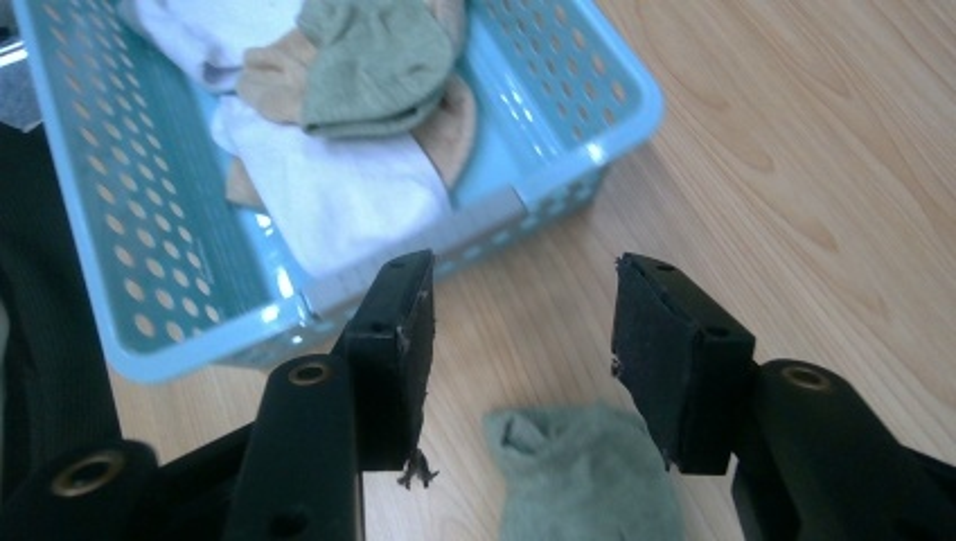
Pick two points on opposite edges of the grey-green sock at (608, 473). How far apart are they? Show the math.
Physical size ≈ 6.1 cm
Edge pixels: (508, 479), (664, 470)
Size in pixels = √((664 − 508)² + (479 − 470)²) = 156 px
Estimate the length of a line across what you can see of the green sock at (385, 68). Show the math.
Physical size ≈ 6.6 cm
Edge pixels: (310, 68), (449, 68)
Size in pixels = 449 − 310 = 139 px
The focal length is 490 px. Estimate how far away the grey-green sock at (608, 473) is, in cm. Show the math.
Depth = focal length × physical size / size in pixels = 490 × 6.1 / 156 = 19.2 cm
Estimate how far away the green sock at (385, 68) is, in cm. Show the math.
Depth = focal length × physical size / size in pixels = 490 × 6.6 / 139 = 23.3 cm
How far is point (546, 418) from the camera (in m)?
0.20
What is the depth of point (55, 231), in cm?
28.3
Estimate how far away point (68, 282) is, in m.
0.27
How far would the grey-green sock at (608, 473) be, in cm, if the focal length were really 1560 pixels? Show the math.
Depth = focal length × physical size / size in pixels = 1560 × 6.1 / 156 = 61.0 cm
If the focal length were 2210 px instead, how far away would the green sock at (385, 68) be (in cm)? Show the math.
Depth = focal length × physical size / size in pixels = 2210 × 6.6 / 139 = 104.9 cm
